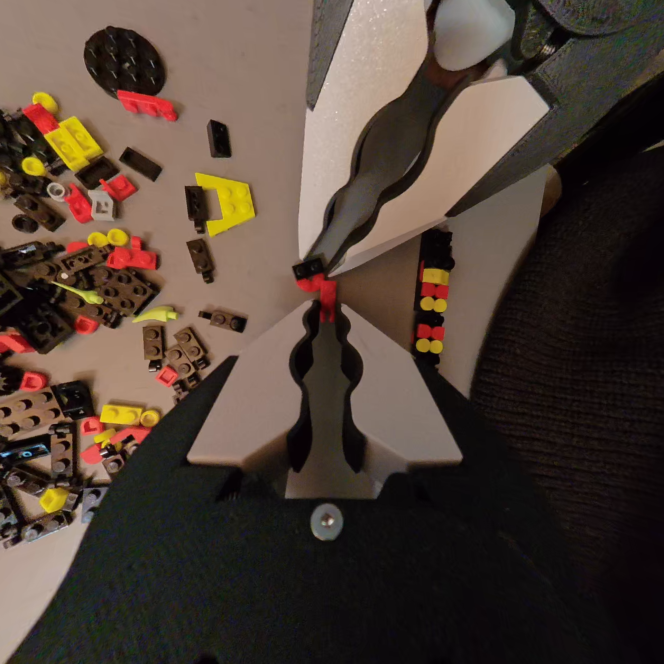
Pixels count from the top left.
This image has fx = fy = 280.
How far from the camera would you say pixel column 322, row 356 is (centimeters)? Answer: roughly 15.6 centimeters
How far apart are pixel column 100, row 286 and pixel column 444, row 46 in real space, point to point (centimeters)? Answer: roughly 16.9 centimeters
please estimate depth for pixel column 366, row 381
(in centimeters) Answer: roughly 8.6 centimeters
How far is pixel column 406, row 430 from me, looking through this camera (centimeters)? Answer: roughly 7.1 centimeters
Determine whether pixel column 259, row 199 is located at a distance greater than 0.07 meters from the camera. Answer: yep
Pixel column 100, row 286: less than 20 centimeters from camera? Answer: yep
